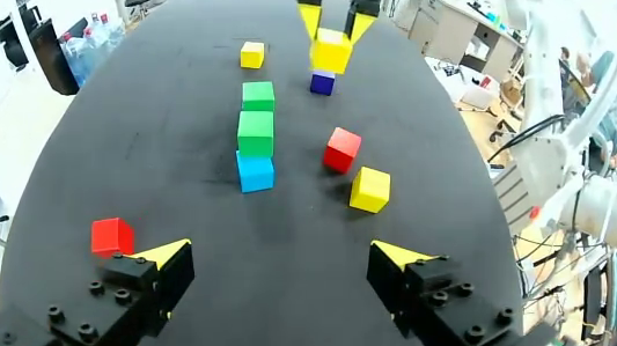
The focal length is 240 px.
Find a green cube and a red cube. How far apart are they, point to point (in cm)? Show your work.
Green cube: at (254, 124), depth ≈ 20.8 cm
Red cube: at (344, 144), depth ≈ 24.0 cm
Gap in the image plane ≈ 8.9 cm
Depth gap = 24.0 - 20.8 = 3.2 cm
Distance = √(gap in the image plane² + depth gap²) = √(8.9² + 3.2²) = 9.5 cm
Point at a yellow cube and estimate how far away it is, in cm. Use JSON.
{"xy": [369, 191], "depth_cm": 20.9}
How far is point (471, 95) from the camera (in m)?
1.552
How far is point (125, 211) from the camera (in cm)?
20.8
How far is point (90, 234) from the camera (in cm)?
18.7
